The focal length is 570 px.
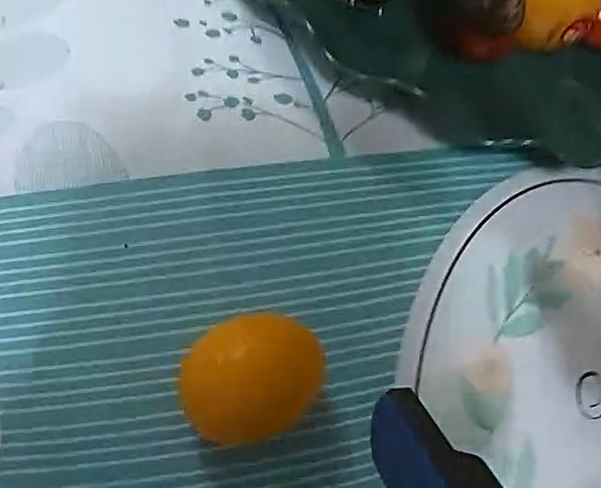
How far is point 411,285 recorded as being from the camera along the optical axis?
17.6 centimetres

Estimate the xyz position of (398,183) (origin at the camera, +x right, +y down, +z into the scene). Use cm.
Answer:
(3.3, -2.0, 19.1)

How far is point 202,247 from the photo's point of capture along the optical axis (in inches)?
6.51

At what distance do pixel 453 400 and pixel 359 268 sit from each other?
5.0cm

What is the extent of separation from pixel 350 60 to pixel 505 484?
0.141m

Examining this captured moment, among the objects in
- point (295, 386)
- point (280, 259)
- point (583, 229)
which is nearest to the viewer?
point (295, 386)

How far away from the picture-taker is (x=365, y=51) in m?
0.195

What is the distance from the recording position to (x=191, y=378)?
12.7 cm

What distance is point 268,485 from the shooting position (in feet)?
0.468

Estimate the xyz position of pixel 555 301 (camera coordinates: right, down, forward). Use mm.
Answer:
(91, 20, 187)

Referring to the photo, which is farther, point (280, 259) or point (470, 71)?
point (470, 71)

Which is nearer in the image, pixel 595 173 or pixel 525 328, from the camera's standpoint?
pixel 525 328

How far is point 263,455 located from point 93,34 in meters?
0.156

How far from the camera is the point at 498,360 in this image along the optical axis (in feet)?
0.568

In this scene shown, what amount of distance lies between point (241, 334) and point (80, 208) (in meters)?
0.069

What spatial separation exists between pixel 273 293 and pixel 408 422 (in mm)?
69

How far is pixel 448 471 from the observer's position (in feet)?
0.297

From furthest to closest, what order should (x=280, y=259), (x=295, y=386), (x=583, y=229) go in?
(x=583, y=229) → (x=280, y=259) → (x=295, y=386)

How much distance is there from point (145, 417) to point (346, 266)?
0.242 feet

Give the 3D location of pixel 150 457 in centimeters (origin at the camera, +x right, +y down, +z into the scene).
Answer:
(-3.7, 5.6, 13.8)

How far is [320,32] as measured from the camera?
0.180 m

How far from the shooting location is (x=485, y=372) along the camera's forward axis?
170mm

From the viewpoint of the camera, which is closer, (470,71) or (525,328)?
(525,328)
